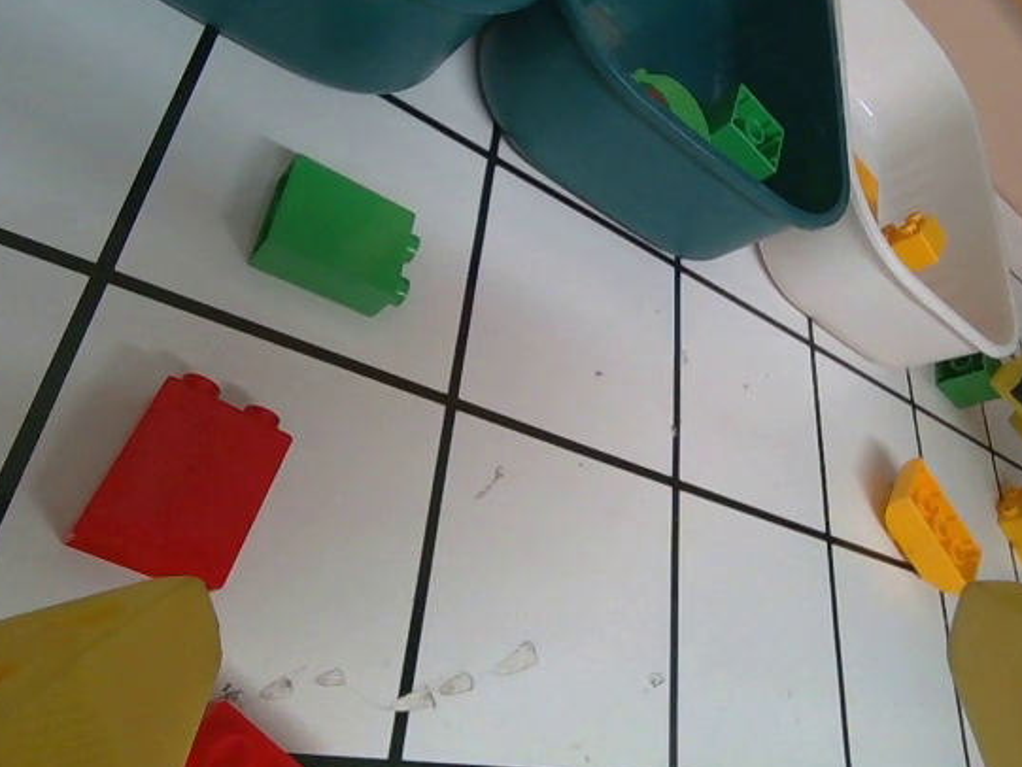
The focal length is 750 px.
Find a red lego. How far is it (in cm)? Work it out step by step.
Pixel: (174, 505)
Edge pixels: (141, 570), (225, 403)
Size in pixels = sqrt((225 - 141)^2 + (570 - 403)^2) = 187 px
Real size ≈ 3.9 cm
Depth = focal length * real size / size in pixels = 750 * 3.9 / 187 = 15.6 cm
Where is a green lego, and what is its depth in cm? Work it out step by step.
Pixel: (335, 237)
Edge pixels: (269, 208), (403, 265)
Size in pixels = sqrt((403 - 269)^2 + (265 - 208)^2) = 146 px
Real size ≈ 3.9 cm
Depth = focal length * real size / size in pixels = 750 * 3.9 / 146 = 20.0 cm
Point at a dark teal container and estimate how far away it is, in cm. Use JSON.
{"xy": [720, 4], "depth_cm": 43.1}
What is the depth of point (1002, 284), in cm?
41.9
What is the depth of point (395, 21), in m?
0.201
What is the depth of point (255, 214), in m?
0.210
